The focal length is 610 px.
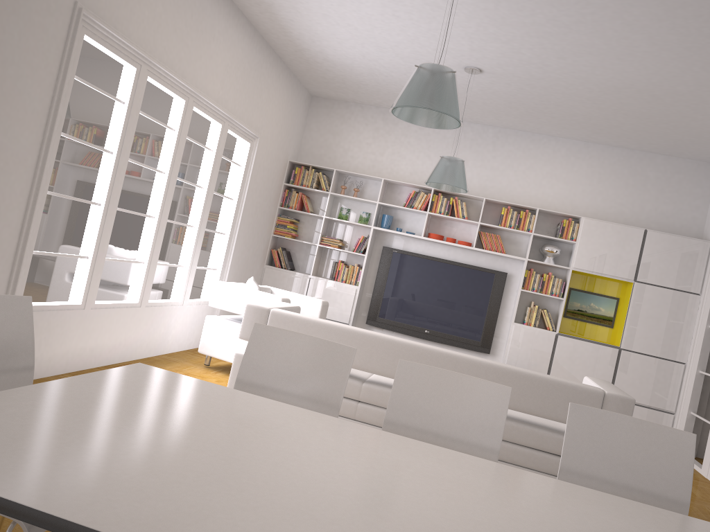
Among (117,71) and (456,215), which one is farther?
(456,215)

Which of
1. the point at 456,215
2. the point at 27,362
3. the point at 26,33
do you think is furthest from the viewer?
the point at 456,215

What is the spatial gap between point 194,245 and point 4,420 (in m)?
4.85

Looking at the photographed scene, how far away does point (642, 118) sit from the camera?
21.7 feet

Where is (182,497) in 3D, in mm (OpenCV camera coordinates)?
(-358, 507, 1273)

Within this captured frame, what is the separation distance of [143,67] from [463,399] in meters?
3.67

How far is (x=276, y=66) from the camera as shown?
23.9 feet

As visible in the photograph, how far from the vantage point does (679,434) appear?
237 cm

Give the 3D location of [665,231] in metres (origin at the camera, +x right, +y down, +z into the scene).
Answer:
(3.90, -0.27, 7.72)

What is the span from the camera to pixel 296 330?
13.9ft

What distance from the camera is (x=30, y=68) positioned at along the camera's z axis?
12.1 feet

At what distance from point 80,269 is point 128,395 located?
304 centimetres

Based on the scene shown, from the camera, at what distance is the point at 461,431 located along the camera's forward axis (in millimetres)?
2482

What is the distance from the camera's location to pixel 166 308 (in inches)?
233

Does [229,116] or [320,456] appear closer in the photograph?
[320,456]

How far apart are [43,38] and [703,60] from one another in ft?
15.9

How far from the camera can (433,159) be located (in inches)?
329

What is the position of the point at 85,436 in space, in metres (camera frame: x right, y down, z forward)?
(-0.65, 0.44, 1.49)

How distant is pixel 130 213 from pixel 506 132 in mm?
5123

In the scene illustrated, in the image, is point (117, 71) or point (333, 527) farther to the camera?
point (117, 71)

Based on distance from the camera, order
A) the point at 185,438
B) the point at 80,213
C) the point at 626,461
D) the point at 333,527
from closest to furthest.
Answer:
the point at 333,527, the point at 185,438, the point at 626,461, the point at 80,213

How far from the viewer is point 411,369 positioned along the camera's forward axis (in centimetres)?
259

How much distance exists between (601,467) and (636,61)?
406 centimetres
